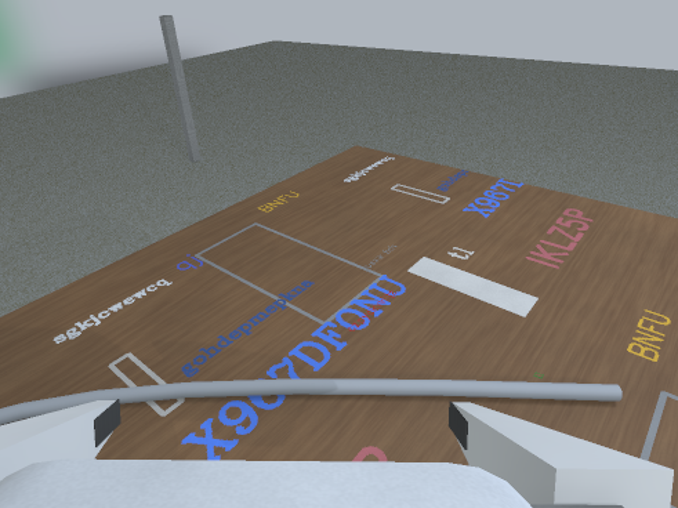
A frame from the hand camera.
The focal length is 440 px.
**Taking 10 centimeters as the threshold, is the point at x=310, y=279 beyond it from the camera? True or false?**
True

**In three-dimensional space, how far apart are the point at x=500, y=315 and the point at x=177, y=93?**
218.7 centimeters

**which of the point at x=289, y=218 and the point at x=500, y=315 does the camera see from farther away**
The point at x=289, y=218

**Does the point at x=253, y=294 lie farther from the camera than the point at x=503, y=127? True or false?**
False

